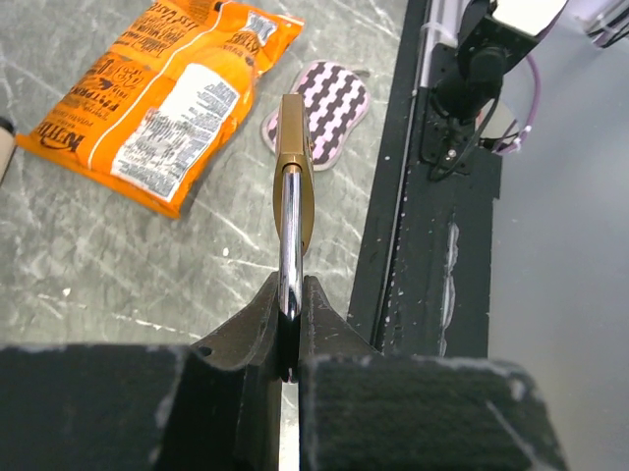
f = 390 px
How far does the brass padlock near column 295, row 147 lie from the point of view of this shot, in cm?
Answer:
14.0 centimetres
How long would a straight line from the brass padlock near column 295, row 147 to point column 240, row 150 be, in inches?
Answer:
11.7 inches
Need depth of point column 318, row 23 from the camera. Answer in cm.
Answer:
51.0 centimetres
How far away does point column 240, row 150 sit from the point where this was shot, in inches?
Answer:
16.6 inches
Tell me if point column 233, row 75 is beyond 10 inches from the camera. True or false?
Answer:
true
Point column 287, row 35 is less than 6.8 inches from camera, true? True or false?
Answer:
false
